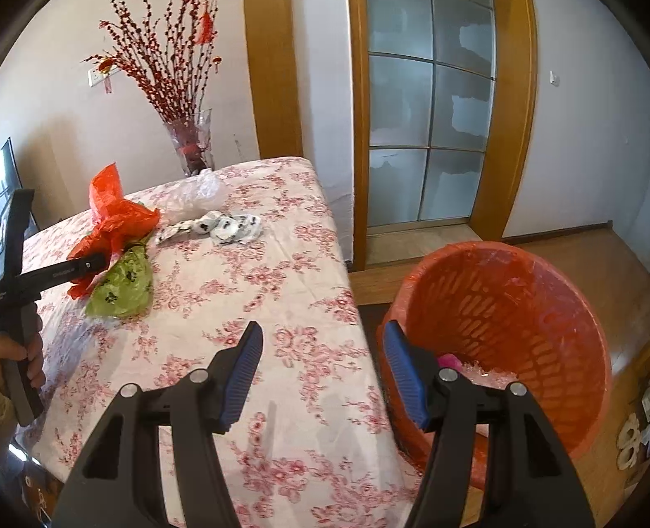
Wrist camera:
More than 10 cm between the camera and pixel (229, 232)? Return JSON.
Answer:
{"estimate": true}
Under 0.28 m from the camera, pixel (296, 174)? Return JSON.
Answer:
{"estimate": false}
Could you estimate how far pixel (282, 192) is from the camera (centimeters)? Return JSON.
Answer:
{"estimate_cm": 38.7}
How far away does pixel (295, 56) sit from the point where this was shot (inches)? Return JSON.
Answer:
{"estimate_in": 25.4}
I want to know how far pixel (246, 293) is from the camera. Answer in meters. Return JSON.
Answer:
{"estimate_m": 0.225}
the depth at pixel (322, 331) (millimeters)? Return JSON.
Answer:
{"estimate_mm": 192}
